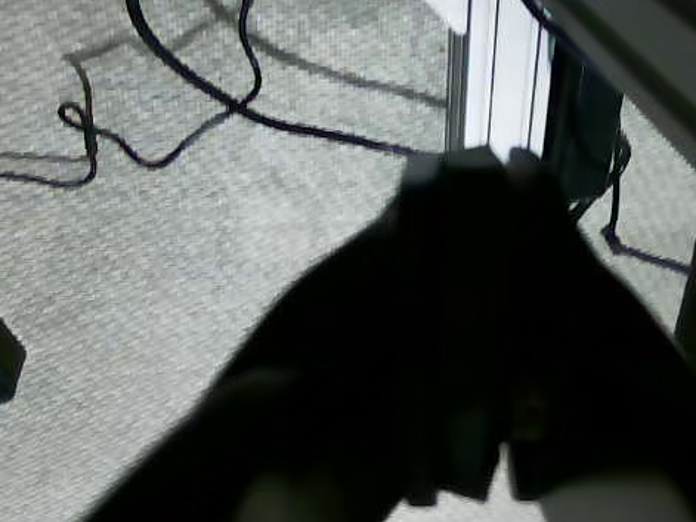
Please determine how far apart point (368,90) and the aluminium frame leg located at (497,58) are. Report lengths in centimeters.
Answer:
I'd say 10 centimeters.
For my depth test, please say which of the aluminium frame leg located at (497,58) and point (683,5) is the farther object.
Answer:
The aluminium frame leg located at (497,58) is further.
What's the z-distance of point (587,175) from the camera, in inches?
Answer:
It's 23 inches away.
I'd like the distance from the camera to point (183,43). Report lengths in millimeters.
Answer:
It's about 567 millimeters away.
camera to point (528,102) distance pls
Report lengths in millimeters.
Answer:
About 554 millimeters from the camera.
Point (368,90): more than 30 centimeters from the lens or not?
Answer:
yes
